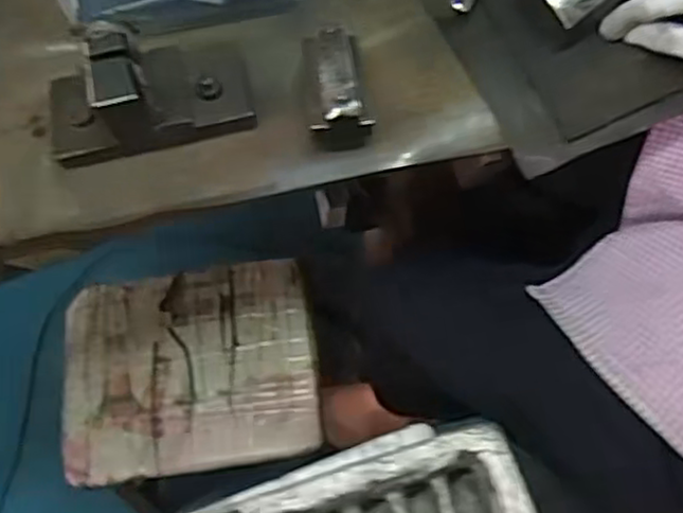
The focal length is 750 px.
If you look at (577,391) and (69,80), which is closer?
(69,80)

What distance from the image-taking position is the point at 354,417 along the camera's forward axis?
3.443ft

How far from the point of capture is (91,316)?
2.944ft

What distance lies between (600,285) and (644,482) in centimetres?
14.4

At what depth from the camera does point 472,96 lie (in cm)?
51.6

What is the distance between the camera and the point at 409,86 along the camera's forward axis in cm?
51.8

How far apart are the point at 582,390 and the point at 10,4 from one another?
533mm

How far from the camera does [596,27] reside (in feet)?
1.694

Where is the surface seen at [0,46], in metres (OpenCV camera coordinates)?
(-0.256, -0.160, 0.559)

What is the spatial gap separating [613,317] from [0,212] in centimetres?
42.8

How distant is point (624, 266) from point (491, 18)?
0.213 meters

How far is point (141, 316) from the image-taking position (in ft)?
2.928

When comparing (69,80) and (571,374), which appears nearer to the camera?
(69,80)

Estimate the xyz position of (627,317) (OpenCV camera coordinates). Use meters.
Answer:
(0.206, 0.042, 0.545)

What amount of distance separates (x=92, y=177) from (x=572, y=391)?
39.0cm

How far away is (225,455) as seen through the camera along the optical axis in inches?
33.42

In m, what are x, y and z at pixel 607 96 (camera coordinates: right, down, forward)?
(0.185, -0.111, 0.508)

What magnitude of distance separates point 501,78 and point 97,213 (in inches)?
11.38

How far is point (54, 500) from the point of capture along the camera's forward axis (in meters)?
1.205

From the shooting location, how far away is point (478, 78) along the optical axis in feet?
1.708
